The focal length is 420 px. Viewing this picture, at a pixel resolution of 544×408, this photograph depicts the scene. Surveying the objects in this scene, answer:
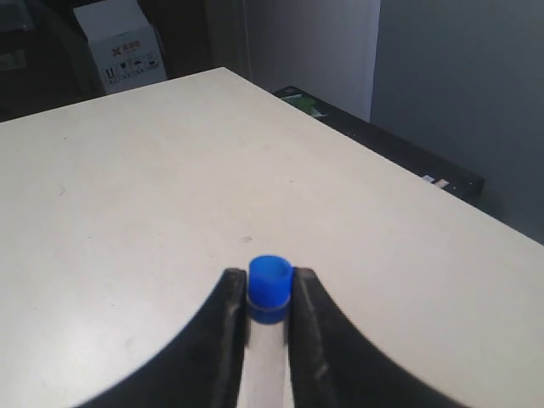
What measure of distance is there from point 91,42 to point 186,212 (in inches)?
40.81

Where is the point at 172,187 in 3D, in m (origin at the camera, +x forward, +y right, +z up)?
(0.441, -0.104, -0.002)

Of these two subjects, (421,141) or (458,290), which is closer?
(458,290)

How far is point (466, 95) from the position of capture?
721mm

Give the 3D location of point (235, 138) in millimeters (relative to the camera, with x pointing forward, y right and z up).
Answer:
(520, -43, 58)

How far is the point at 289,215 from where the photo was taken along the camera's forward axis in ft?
1.296

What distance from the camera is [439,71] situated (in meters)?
0.749

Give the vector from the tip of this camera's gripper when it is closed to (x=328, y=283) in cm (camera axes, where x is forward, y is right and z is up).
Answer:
(20.5, 4.5, -4.4)

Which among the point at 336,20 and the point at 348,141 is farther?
the point at 336,20

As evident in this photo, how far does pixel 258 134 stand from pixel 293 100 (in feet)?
1.867

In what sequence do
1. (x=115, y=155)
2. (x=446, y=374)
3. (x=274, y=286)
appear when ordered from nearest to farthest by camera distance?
(x=274, y=286), (x=446, y=374), (x=115, y=155)

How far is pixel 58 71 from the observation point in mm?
1521

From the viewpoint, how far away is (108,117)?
1.921 feet

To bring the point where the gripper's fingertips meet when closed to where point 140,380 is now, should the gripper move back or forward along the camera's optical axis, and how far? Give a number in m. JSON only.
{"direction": "back", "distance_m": 0.054}

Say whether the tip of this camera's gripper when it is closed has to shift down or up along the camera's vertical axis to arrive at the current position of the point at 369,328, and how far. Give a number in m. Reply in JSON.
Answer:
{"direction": "down", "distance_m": 0.067}

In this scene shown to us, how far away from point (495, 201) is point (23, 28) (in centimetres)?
177.4

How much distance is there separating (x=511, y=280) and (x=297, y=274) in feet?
0.917

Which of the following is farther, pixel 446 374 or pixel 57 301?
pixel 57 301

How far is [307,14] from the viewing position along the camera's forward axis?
3.439 ft

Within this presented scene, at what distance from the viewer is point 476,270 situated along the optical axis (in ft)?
1.084

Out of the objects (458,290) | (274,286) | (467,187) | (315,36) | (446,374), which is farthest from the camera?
(315,36)

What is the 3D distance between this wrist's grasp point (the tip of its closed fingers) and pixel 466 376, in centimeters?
20.5

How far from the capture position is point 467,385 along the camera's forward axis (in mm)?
256

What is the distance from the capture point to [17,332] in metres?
0.302

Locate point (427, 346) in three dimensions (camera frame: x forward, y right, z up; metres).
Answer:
(0.278, 0.103, -0.106)

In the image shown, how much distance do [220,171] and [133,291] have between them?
0.571 feet

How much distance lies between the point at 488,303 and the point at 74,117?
548mm
